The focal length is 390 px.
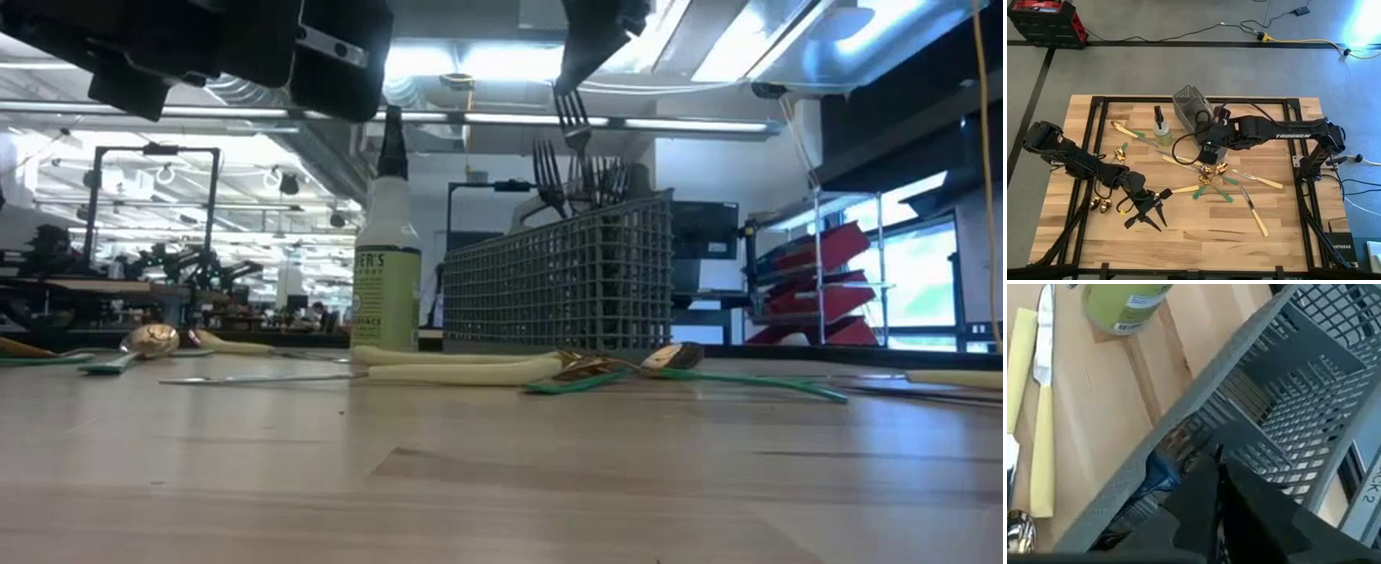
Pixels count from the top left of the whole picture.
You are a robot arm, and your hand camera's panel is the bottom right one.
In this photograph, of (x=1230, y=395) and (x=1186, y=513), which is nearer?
(x=1186, y=513)

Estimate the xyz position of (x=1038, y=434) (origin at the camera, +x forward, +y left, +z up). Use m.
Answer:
(0.318, 0.129, -0.008)

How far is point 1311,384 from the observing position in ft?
1.19

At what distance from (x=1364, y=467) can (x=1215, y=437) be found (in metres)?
0.23

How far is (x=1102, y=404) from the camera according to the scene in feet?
1.16

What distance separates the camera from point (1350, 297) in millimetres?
329

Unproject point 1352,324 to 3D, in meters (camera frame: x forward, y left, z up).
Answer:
(0.328, -0.134, 0.084)

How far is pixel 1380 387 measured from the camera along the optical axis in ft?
0.91

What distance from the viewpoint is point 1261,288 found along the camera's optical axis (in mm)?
461

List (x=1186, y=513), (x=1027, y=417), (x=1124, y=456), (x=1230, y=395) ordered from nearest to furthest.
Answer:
(x=1186, y=513) < (x=1027, y=417) < (x=1124, y=456) < (x=1230, y=395)

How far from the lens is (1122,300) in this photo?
305mm

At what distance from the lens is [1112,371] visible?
363mm

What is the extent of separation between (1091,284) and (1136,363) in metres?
0.09

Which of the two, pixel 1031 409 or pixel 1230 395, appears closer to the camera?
pixel 1031 409

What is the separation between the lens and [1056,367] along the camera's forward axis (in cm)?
34.3

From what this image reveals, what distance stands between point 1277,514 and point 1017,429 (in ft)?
0.97

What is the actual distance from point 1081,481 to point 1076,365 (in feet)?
0.35
